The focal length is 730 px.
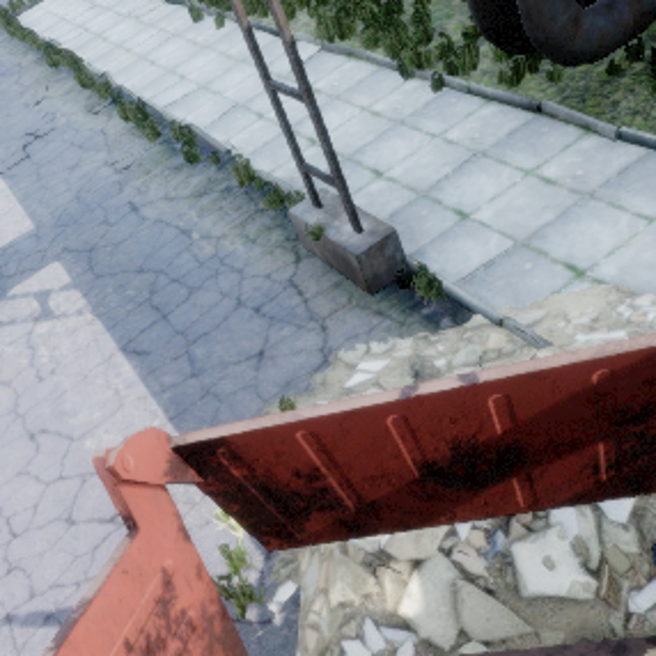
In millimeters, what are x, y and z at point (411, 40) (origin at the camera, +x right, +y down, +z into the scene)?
(1326, -4320, 12802)

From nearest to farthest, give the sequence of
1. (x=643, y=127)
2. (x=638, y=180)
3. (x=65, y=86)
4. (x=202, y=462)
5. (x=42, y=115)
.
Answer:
(x=202, y=462), (x=638, y=180), (x=643, y=127), (x=42, y=115), (x=65, y=86)

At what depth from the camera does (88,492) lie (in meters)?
8.22

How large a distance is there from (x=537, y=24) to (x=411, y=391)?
6.88 m

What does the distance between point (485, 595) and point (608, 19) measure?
7.28 metres

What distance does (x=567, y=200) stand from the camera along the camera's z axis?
9125 millimetres

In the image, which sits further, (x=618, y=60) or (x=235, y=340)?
(x=618, y=60)

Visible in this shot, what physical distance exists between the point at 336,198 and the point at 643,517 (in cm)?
606

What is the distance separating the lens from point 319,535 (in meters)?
4.60

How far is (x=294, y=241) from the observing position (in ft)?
35.0

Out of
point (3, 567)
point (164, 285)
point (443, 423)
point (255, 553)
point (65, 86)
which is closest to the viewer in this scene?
point (443, 423)

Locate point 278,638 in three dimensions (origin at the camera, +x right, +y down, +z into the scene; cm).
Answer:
(-42, 262, 578)

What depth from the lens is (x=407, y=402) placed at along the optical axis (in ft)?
11.4

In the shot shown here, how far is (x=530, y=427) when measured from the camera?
3.63 meters

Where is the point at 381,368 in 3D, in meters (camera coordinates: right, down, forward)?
(0.58, 0.48, 7.95)

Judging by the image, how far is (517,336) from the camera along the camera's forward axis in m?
7.59

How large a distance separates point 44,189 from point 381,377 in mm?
10578

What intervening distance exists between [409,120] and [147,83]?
27.3ft

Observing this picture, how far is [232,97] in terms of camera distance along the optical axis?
15579 mm

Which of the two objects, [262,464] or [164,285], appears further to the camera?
[164,285]

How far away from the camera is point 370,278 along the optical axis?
8.95 m

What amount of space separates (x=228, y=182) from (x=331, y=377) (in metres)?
5.76
